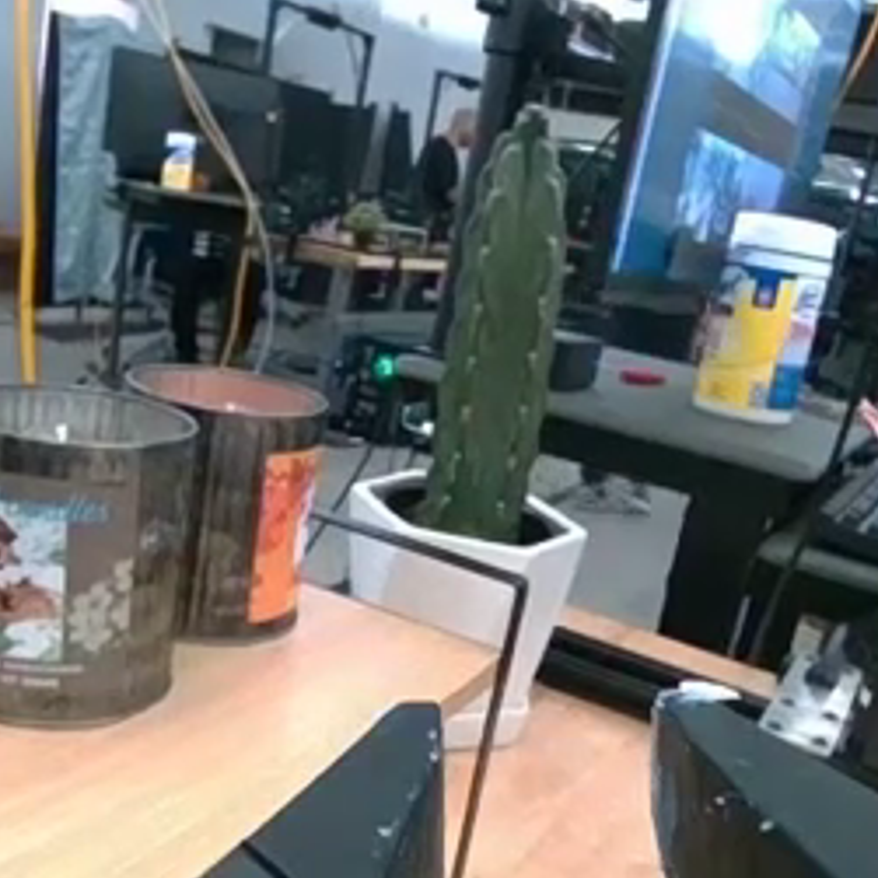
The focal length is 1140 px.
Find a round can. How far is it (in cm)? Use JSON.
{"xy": [64, 459], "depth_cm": 31.4}
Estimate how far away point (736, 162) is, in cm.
126.5
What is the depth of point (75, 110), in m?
4.589
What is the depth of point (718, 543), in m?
1.110
